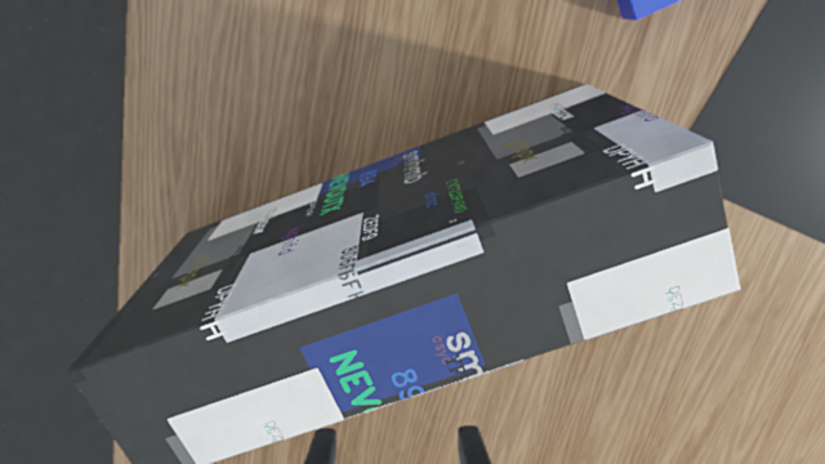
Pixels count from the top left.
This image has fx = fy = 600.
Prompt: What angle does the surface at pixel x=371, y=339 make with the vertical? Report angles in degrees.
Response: ~90 deg

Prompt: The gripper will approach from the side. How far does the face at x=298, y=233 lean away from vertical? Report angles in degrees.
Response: ~0 deg

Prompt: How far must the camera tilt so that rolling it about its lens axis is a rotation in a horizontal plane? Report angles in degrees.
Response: ~22 deg

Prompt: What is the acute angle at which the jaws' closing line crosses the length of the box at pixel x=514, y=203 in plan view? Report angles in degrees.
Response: ~21 deg

